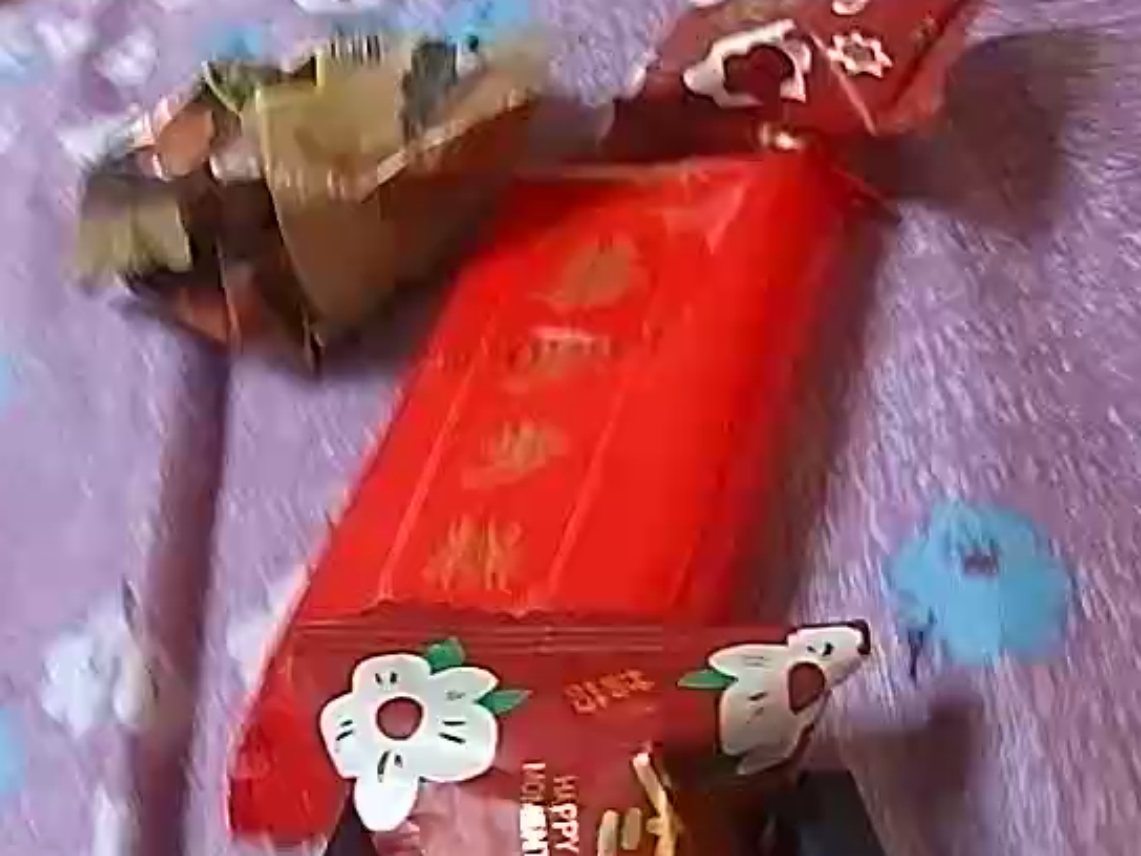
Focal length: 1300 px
1. If the photo were rotated 180 degrees, which side of the red packet at (556, 792) would the gold-brown wrapper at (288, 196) be on, left or right?
Right
2. To pan the camera from the red packet at (556, 792) toward the gold-brown wrapper, which way should it turn, right or left?
Left
3. Does the red packet at (556, 792) fail to be nearer the lens than the gold-brown wrapper?
No
4. Suppose the red packet at (556, 792) were placed in the gold-brown wrapper's spot. Would it appear larger in the camera image than it does now?
No
